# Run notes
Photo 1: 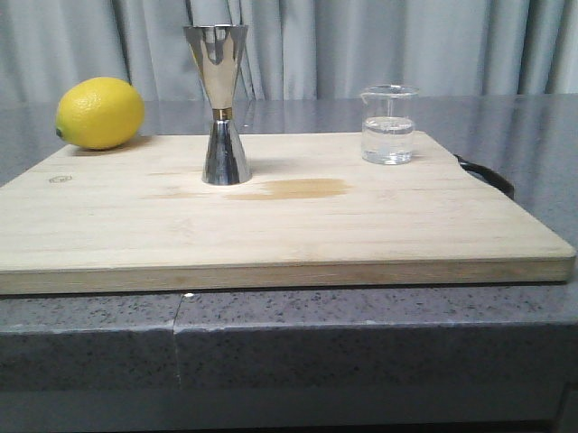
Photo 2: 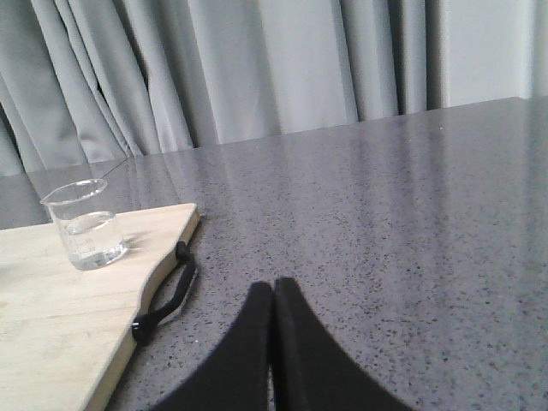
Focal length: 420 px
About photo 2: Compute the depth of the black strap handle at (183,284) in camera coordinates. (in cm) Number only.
29.6
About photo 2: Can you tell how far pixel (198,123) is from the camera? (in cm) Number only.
74.4
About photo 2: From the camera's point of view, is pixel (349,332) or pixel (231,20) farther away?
pixel (231,20)
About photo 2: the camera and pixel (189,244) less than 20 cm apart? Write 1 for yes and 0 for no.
0
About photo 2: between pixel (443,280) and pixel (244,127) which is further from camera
pixel (244,127)
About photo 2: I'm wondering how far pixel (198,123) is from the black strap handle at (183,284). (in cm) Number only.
49.3
